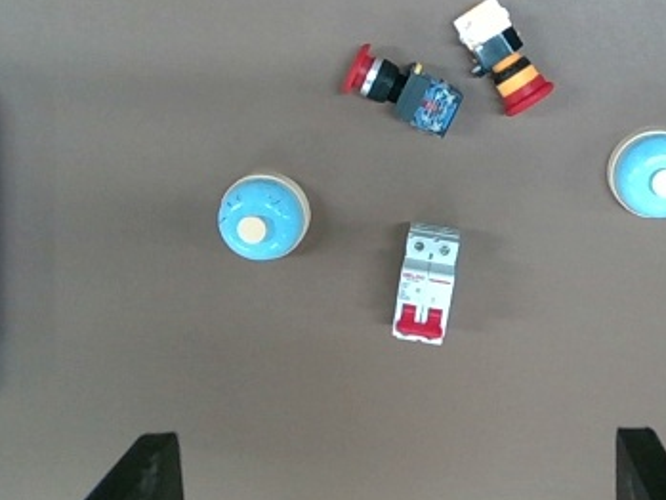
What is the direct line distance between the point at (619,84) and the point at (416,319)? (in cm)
21.6 centimeters
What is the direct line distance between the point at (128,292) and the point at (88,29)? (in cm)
19.8 centimeters
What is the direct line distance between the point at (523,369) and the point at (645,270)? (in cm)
12.0 centimeters
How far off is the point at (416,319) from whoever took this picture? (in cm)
49.6 centimeters
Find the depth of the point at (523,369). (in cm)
56.4 centimeters
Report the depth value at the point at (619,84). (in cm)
48.9 centimeters
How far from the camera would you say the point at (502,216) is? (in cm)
53.1 centimeters
